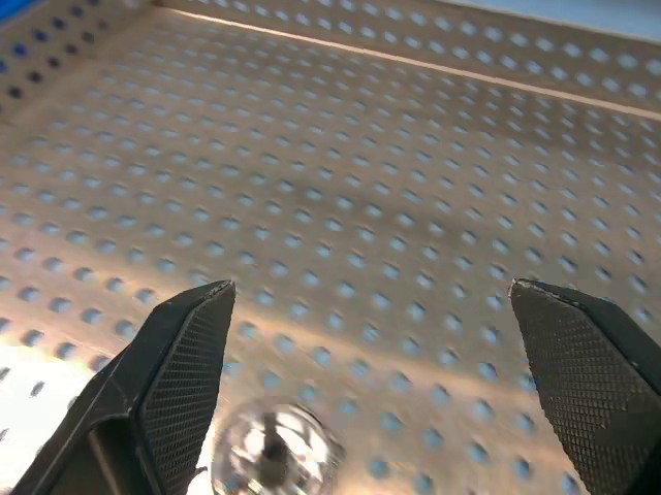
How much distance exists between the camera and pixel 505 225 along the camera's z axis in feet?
0.684

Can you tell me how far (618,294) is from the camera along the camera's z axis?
0.187 m

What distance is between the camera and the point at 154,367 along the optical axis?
64 mm

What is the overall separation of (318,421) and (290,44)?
259 millimetres

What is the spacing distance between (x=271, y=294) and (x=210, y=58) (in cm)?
19.2

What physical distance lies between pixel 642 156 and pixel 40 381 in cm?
32.5

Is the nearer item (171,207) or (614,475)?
(614,475)

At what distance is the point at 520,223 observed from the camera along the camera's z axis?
210 millimetres

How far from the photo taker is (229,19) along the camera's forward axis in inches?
12.36

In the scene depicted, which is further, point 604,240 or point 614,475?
point 604,240

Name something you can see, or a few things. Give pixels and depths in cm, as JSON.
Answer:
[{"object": "metal rollers", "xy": [275, 454], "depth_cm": 14.4}]

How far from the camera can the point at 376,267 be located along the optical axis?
0.193 m

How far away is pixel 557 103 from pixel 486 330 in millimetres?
171

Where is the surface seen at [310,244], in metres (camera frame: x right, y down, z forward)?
(-0.008, 0.000, 0.199)

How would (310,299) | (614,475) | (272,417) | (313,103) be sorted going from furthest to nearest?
(313,103) → (310,299) → (272,417) → (614,475)

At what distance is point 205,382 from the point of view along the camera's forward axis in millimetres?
81

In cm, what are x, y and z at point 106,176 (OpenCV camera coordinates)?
(-11.8, -3.6, 22.0)

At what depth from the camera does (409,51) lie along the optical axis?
0.955 feet
